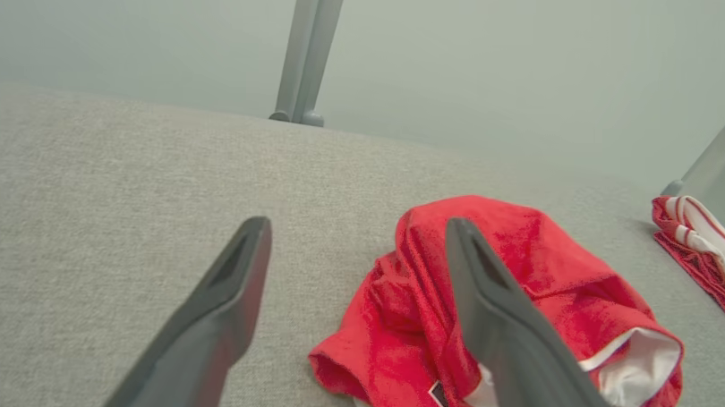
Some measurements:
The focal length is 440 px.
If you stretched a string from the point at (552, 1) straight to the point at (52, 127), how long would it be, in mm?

767

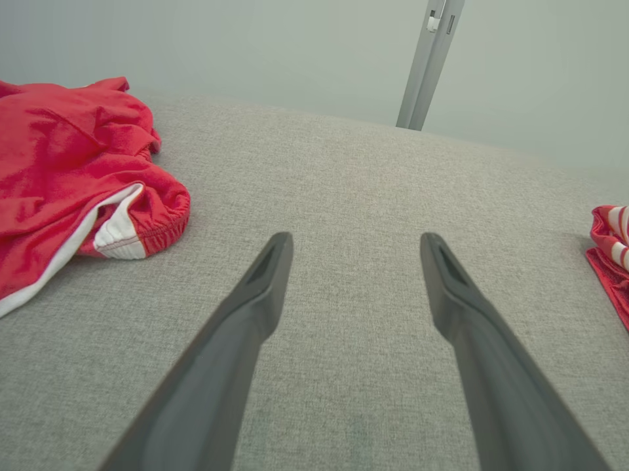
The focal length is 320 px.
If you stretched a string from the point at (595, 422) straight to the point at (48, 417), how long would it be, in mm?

284

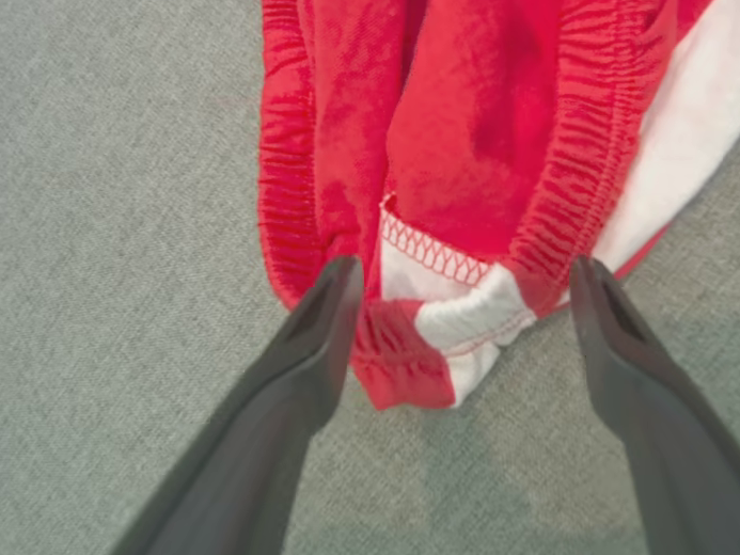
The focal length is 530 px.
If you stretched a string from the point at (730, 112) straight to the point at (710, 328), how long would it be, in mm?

50

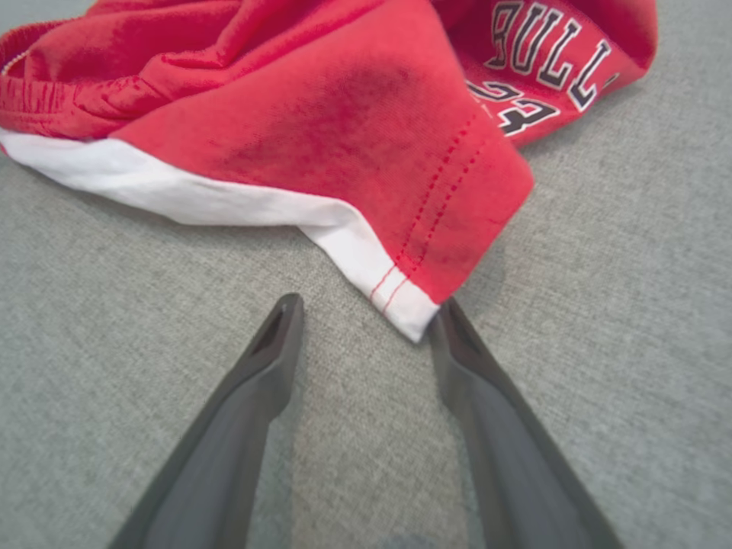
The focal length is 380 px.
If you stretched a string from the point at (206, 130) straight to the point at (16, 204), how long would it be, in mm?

110

